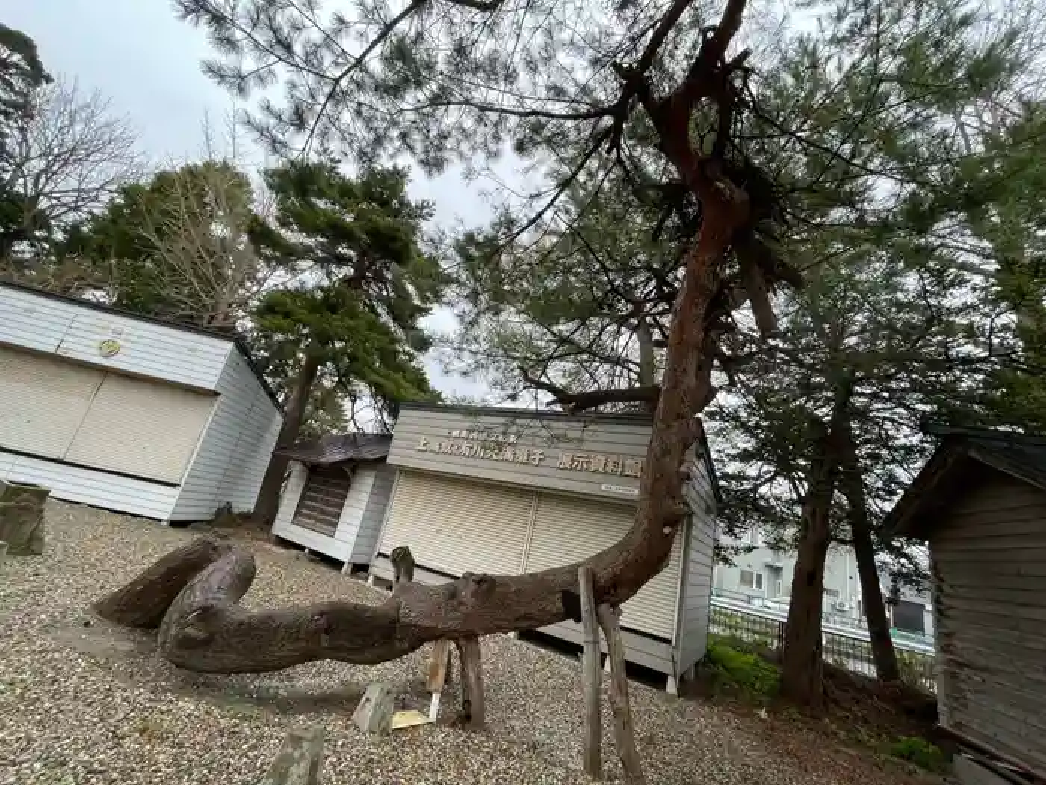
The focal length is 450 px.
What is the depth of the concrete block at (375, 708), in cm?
284.2
